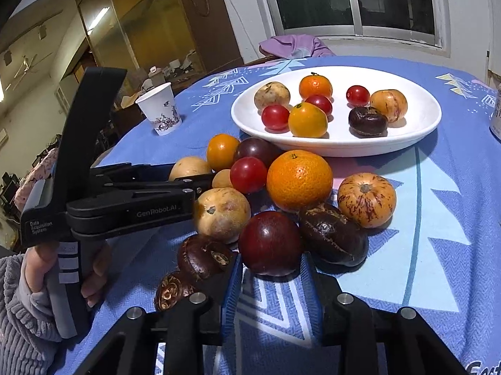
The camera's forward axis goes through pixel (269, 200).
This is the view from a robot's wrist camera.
Question: Provide the 3D position vector of the dark red plum in the camera's frame, axes x right, y up, z backward, in inches.
Answer: [0.0, -0.8, -4.3]

Question: In the camera's frame, with x right, y up, z backward, what is the (x, y, z) position of the paper cup in inches?
Answer: [-7.6, 6.3, -12.4]

